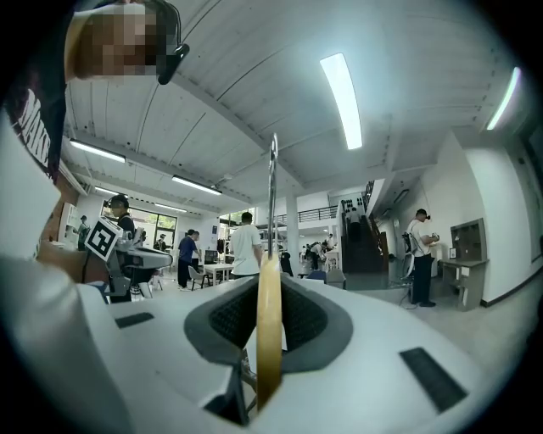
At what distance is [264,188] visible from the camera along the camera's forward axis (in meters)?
3.460

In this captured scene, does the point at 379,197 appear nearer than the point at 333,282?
No

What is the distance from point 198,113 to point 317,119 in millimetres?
1522

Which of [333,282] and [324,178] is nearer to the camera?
[333,282]

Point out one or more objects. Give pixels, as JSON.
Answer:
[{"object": "hanger", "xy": [268, 340]}]

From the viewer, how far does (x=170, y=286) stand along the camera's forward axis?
2.593 meters

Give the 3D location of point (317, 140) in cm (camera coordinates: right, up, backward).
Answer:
(70.7, 116.6, -175.9)

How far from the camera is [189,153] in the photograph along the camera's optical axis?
1908 millimetres

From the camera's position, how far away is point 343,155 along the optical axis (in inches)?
80.21

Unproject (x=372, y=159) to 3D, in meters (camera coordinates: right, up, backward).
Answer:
(1.977, 1.103, -2.041)

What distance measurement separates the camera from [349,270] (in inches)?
147.70

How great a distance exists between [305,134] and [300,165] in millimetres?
801

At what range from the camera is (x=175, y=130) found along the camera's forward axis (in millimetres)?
1395

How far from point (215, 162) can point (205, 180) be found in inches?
33.29

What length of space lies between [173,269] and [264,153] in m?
5.435

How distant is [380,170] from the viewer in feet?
7.022

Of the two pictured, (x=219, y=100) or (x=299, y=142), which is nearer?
(x=219, y=100)

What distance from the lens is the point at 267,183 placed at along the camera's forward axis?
3173 millimetres
